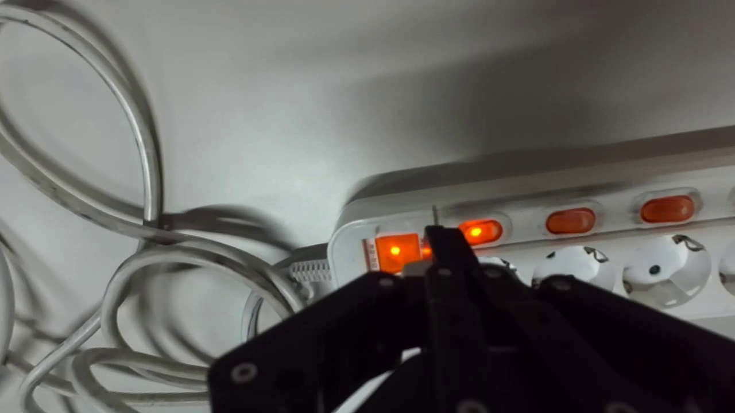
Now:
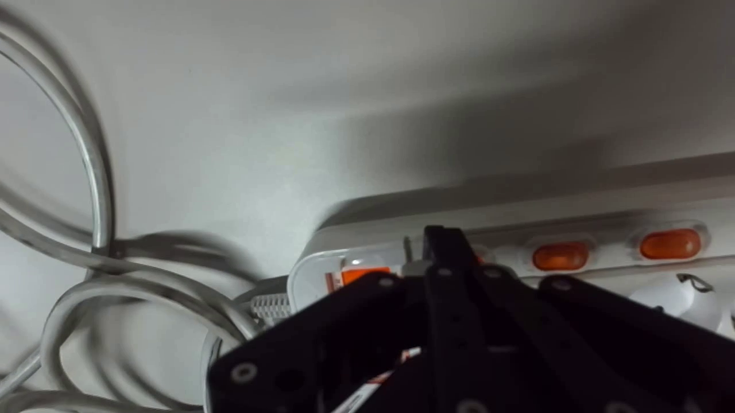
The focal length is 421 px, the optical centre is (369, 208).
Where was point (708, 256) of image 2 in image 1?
[700, 219]
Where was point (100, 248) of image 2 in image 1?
[151, 221]
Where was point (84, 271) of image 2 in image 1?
[136, 241]
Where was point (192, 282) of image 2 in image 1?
[237, 250]
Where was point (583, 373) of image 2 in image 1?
on the gripper
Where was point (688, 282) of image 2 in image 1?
[682, 243]
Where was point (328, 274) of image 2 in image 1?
[364, 240]
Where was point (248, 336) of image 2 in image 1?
[288, 299]
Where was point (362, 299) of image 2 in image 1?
on the gripper
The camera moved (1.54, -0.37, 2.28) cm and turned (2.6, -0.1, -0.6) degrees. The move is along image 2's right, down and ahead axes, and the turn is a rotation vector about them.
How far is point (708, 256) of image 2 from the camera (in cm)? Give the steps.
In image 1: (700, 219)
Lens distortion: small
Corrected for the turn = (700, 219) rotated by (-2.6, 0.1, 0.6) degrees = (702, 242)
Shift in y = 242 − 256 = -14 px
Pixels from centre = 242 − 208 = 34 px
Depth = (focal length × move down − pixels from centre × move ahead) ÷ shift = (421 × (-0.37) − 34 × 2.28) ÷ (-14) = (-155.77 − 77.52) ÷ (-14) = -233.29 ÷ (-14) = 16.7 cm
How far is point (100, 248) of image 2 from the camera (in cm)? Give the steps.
In image 1: (151, 221)
Lens distortion: small
Corrected for the turn = (151, 221) rotated by (-2.6, 0.1, 0.6) degrees = (151, 238)
Shift in x = 151 − 100 = 51 px
Pixels from centre = 151 − 369 = -218 px
Depth = (focal length × move right − pixels from centre × move ahead) ÷ shift = (421 × 1.54 − (-218) × 2.28) ÷ 51 = (648.34 − (-497.04)) ÷ 51 = 1145.38 ÷ 51 = 22.5 cm
